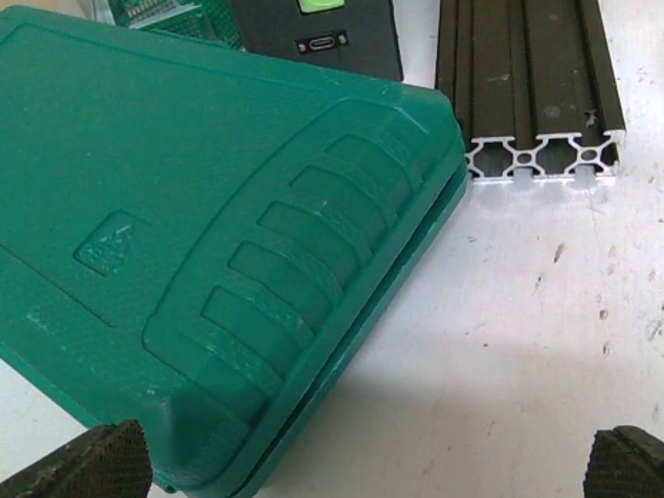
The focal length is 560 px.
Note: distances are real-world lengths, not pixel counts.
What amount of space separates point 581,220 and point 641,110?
55 mm

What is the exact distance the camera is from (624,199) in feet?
0.56

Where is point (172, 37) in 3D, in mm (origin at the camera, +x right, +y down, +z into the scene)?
(-56, -75, 202)

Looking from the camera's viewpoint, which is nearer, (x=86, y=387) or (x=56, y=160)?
(x=86, y=387)

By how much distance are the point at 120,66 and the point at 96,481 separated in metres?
0.16

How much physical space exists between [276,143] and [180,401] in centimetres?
7.2

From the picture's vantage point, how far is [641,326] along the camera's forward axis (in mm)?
145

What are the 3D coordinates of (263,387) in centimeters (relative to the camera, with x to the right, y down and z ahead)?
(-1.5, 3.0, 12.2)

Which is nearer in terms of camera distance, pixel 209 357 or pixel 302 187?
pixel 209 357

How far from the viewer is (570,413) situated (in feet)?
0.45

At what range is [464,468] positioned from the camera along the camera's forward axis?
13.5 centimetres

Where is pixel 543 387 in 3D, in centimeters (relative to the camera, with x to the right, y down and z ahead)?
(5.6, 3.6, 14.2)

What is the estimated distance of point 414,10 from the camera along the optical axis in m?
0.26

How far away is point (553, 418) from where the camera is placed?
13.7 centimetres

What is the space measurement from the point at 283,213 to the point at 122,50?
0.11 meters

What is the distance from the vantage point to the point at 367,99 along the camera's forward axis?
152 millimetres

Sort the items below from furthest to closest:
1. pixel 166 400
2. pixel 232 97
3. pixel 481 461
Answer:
pixel 232 97 > pixel 481 461 > pixel 166 400

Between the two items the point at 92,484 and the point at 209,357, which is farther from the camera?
the point at 209,357

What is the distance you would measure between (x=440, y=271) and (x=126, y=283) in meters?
0.09

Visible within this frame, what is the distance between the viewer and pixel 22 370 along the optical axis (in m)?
0.14

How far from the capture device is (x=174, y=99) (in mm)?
178

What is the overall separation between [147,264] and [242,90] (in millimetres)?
63

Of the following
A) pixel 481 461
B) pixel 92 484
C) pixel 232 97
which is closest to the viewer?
pixel 92 484
